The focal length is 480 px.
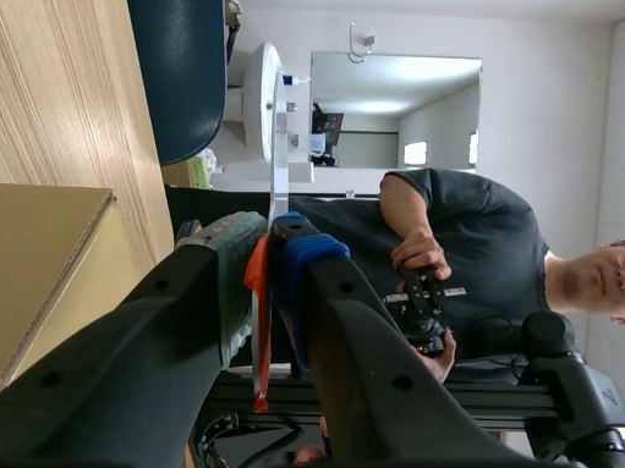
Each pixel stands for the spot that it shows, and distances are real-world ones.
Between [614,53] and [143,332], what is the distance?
3082 millimetres

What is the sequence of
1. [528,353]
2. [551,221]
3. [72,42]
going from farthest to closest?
[551,221] → [528,353] → [72,42]

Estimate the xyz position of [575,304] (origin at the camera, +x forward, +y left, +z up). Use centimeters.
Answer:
(102.5, -56.6, -15.3)

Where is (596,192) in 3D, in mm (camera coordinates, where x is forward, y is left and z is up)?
(2620, -1575, 231)

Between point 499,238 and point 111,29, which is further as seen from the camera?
point 499,238

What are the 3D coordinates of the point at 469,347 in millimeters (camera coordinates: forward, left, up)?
(1015, -331, -240)

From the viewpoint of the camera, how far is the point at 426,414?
61 millimetres

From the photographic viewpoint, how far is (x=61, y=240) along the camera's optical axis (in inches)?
6.24

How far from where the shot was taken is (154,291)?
88 millimetres

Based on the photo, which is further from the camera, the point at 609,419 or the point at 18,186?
the point at 609,419

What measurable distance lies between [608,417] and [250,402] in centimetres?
61.9

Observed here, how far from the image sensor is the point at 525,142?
259.3cm

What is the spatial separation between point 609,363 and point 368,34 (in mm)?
2198

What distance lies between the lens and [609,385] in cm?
87.1

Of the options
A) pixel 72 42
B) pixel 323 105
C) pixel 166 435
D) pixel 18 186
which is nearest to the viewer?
pixel 166 435

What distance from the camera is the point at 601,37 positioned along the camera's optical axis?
2499 millimetres

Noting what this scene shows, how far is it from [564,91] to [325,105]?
134.9 centimetres

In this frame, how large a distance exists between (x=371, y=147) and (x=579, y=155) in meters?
1.174

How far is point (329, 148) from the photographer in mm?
2929

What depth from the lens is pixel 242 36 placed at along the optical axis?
2531 millimetres

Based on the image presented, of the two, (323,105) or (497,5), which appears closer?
(497,5)

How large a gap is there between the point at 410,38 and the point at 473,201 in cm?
180.2

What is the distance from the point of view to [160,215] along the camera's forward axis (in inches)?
22.72
